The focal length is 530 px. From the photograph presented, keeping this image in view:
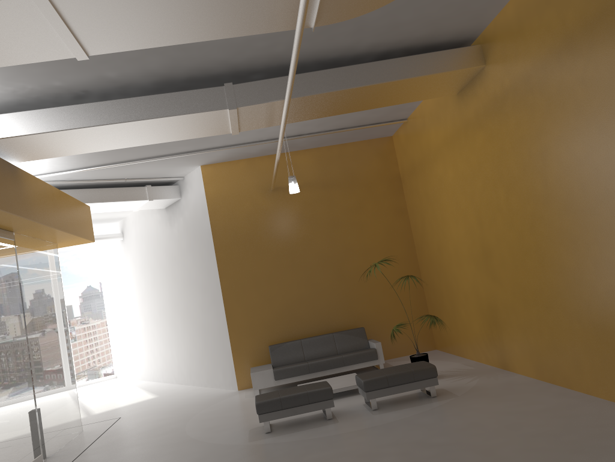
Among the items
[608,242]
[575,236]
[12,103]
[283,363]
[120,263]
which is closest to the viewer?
[608,242]

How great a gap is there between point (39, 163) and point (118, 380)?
923 cm

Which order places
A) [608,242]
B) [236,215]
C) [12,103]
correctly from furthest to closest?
[236,215] → [12,103] → [608,242]

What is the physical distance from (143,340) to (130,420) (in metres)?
5.27

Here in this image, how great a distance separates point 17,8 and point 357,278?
8002 mm

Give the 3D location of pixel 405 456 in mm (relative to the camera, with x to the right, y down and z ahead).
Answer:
(927, 2124, 5031)

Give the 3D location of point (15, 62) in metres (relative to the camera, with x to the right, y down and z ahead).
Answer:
(-2.55, -1.47, 4.65)

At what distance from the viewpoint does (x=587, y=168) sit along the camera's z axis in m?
5.25

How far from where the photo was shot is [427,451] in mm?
5046

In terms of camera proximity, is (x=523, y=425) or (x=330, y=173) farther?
(x=330, y=173)

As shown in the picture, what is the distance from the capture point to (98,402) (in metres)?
12.3

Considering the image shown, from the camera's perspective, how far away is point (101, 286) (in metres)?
17.0

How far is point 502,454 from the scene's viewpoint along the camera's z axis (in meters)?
4.63

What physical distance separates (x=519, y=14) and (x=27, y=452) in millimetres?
8160

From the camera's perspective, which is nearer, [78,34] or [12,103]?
[78,34]

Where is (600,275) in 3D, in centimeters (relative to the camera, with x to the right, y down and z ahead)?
(293, 45, 534)

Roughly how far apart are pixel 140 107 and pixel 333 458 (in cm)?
448

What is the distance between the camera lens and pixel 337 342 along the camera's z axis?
1017 centimetres

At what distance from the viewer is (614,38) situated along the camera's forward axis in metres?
4.61

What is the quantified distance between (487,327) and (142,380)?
1020cm

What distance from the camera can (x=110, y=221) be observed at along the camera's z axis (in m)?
14.9

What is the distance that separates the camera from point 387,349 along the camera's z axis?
10683mm

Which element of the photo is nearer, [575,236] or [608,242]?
[608,242]
